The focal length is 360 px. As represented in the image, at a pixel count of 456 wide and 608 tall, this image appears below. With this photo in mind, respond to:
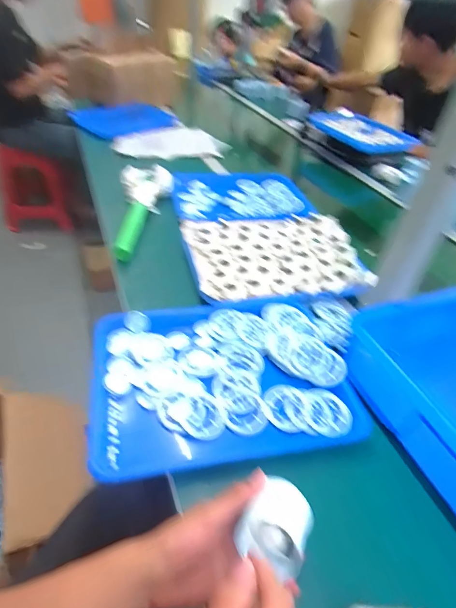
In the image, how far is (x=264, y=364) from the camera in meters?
0.522

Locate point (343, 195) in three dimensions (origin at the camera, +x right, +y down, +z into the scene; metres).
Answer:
(0.489, -0.456, 1.525)

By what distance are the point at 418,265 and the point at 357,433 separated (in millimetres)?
254

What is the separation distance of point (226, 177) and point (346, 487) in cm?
84.2

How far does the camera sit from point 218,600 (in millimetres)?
241

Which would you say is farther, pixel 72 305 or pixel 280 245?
pixel 72 305

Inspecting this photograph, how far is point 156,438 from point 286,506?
0.176 m

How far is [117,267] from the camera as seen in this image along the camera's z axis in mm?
1755

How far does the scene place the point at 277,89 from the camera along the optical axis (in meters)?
2.078

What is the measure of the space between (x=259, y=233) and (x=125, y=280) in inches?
46.70

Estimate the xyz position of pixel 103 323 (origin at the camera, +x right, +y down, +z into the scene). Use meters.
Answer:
(-0.195, 0.030, 0.562)

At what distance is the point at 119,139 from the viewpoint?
1247 millimetres

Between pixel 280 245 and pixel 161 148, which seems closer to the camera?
pixel 280 245

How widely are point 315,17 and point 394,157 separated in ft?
4.574

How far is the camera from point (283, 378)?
505mm

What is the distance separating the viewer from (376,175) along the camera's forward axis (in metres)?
1.204

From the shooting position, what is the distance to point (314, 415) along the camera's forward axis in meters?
0.469

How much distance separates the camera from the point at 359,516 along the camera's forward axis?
0.387m

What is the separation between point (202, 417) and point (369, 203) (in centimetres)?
127.6

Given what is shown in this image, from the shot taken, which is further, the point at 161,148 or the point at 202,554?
the point at 161,148

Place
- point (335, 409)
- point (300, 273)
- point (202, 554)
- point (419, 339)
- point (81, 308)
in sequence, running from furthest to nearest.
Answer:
point (81, 308) > point (300, 273) > point (419, 339) > point (335, 409) > point (202, 554)

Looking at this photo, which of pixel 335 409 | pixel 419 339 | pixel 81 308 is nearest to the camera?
pixel 335 409

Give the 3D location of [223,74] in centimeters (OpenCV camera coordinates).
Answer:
(-2.5, -137.2, 215.5)
